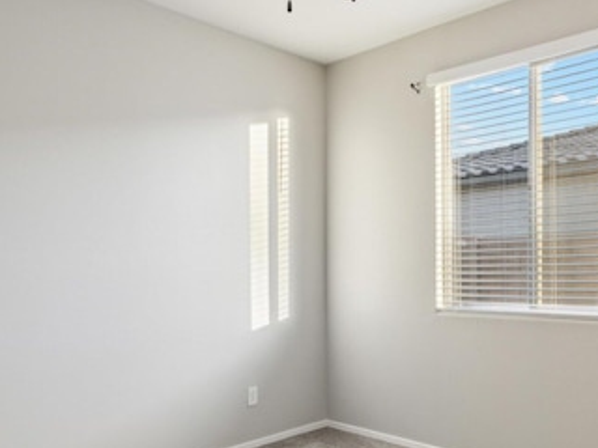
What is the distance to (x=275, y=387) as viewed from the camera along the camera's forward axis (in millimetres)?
3891

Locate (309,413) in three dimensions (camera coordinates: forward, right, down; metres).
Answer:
(4.08, 0.08, 1.35)

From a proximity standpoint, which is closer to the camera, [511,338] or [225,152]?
[511,338]

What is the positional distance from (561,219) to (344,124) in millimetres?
1722

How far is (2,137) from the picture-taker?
2.87m

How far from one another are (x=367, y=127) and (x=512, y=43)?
1123mm

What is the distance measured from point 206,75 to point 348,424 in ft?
8.17

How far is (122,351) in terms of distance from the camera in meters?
3.19

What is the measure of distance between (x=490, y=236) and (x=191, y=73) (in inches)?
78.2

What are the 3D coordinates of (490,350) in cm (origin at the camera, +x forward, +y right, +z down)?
(321, 110, 72)

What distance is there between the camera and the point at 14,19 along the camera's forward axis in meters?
2.94

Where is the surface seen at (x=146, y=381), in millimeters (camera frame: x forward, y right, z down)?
(3273, -823, 874)

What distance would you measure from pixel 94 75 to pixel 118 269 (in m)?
1.01

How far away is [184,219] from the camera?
349 cm

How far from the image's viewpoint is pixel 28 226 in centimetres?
292

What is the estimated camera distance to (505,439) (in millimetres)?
3113

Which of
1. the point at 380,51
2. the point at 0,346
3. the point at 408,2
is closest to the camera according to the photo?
the point at 0,346

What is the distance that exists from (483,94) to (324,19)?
3.38 feet

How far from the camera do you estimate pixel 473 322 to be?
3.31 meters

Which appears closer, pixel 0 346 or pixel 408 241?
pixel 0 346

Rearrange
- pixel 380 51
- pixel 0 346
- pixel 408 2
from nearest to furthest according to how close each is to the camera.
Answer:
pixel 0 346, pixel 408 2, pixel 380 51

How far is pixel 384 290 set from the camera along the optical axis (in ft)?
12.6
